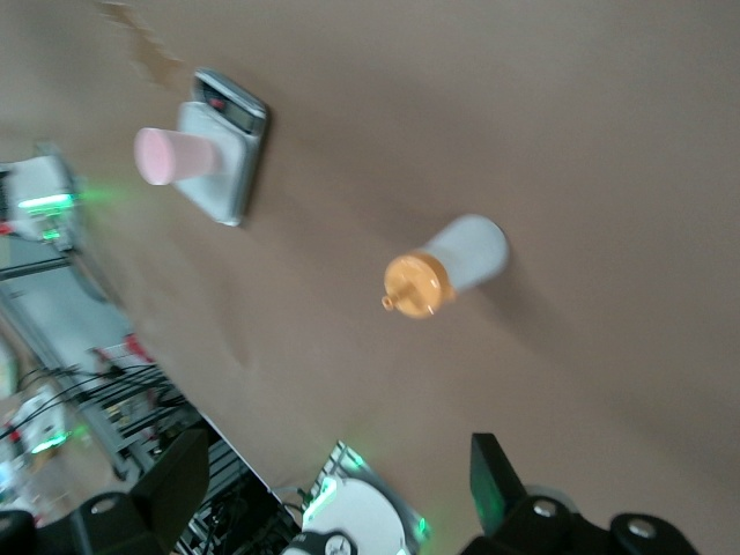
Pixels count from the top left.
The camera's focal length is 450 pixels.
To tow the cup toward the nearer side edge of the picture, do you pull it right?
[A] no
[B] yes
Answer: A
After a quarter turn to the right, which edge would the cup be closer to, the bottom or top?
[A] top
[B] bottom
Answer: A
